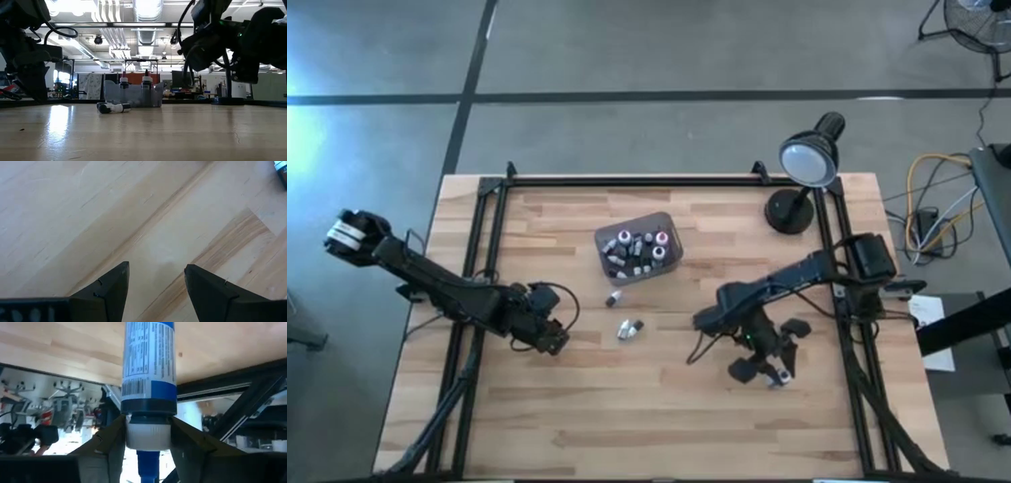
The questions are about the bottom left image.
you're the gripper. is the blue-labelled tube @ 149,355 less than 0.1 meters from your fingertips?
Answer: yes
